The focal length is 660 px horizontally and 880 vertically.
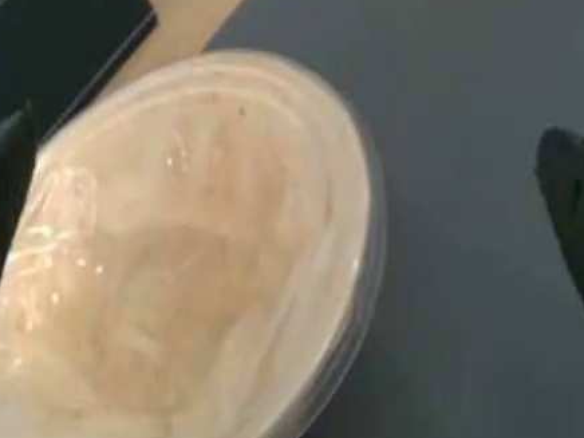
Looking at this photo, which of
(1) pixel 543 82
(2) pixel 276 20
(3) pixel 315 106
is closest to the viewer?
(3) pixel 315 106

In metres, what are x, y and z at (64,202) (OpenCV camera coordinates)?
(-0.109, -0.006, 0.305)

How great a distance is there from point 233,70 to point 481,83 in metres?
0.11

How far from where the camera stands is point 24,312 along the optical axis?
0.28m

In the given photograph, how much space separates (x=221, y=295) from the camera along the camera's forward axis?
25.5 centimetres

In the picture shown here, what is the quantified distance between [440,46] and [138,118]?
14.8 cm

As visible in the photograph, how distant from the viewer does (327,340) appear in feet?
0.54

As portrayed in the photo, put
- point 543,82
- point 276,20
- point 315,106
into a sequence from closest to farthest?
point 315,106 → point 543,82 → point 276,20

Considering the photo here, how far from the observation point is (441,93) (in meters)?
0.30

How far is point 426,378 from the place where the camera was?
23.0cm

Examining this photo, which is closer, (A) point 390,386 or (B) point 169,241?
(A) point 390,386

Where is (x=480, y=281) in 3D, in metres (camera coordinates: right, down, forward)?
(0.067, 0.016, 0.241)

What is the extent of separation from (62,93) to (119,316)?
0.25m

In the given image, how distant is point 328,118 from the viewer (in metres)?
0.21

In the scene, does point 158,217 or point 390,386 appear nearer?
point 390,386

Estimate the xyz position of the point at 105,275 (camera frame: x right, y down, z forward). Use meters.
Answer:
(-0.083, 0.019, 0.288)

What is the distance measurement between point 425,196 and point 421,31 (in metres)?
0.09

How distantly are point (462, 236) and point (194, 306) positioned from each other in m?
0.11

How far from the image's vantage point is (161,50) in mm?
477

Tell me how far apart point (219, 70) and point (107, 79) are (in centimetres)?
25.1

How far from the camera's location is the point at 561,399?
0.677 ft

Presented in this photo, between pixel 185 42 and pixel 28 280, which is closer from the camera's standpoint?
pixel 28 280

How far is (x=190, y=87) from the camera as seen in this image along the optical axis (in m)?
0.28
